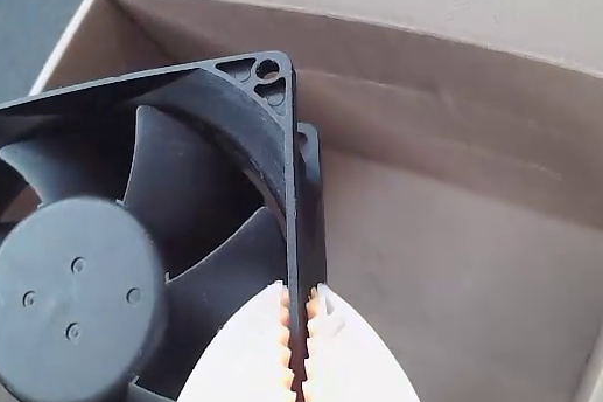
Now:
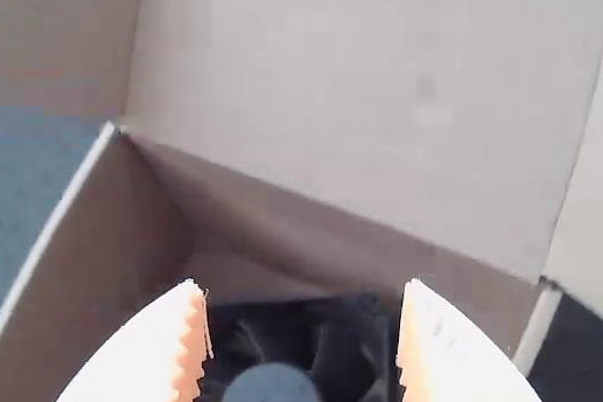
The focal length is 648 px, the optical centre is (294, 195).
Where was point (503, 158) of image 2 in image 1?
out of view
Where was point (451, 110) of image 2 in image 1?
out of view
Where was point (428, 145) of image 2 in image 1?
out of view
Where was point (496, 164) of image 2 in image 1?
out of view
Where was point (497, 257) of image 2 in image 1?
out of view
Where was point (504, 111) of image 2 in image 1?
out of view
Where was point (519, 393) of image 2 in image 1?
on the gripper
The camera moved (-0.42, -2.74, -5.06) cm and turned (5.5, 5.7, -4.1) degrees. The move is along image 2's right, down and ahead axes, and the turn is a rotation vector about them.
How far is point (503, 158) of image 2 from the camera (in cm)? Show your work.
In image 1: out of view, so can't triangulate
Depth ≈ 17.2 cm
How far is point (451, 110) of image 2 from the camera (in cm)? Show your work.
In image 1: out of view, so can't triangulate
Depth ≈ 17.6 cm
